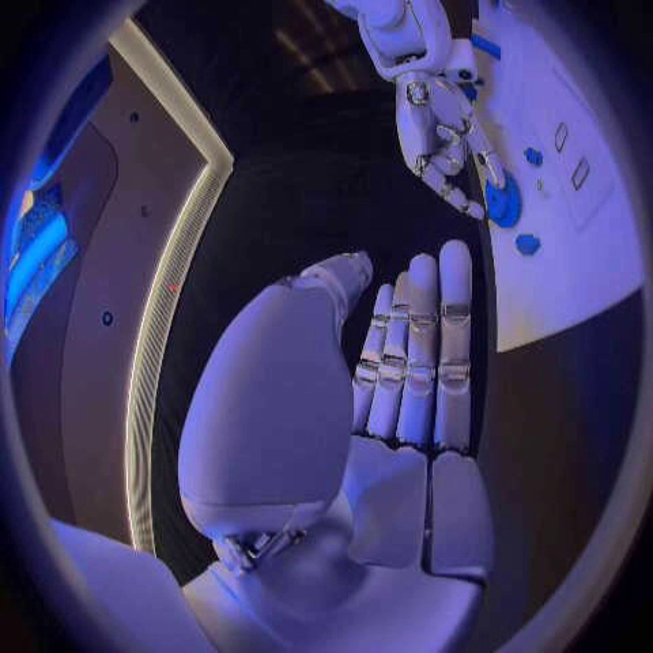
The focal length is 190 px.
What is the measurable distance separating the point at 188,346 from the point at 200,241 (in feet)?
1.703

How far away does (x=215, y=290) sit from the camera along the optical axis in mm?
807

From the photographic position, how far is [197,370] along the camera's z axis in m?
0.746

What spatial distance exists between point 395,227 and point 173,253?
1.156m

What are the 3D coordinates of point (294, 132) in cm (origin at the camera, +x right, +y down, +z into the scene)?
(-22.3, -100.0, 92.1)

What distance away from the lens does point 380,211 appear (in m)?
0.672

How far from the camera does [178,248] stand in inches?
32.60

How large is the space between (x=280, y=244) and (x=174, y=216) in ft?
2.343

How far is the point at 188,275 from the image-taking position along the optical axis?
0.890 metres

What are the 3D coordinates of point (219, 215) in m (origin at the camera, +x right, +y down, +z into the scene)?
(-0.663, -0.543, 0.927)

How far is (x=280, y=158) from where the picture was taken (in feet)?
2.945

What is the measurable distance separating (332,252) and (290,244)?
193 mm

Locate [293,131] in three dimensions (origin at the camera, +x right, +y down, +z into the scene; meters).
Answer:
(-0.234, -1.020, 0.928)

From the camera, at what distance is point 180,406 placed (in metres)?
0.735

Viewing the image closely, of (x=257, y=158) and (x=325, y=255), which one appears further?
(x=257, y=158)

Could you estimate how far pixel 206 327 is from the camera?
77.9 centimetres

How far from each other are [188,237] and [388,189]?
43.73 inches

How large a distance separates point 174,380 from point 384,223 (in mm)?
1178

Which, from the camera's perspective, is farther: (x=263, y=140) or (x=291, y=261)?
(x=263, y=140)

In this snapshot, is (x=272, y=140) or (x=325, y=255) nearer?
(x=325, y=255)

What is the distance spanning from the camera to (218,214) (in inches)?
36.74
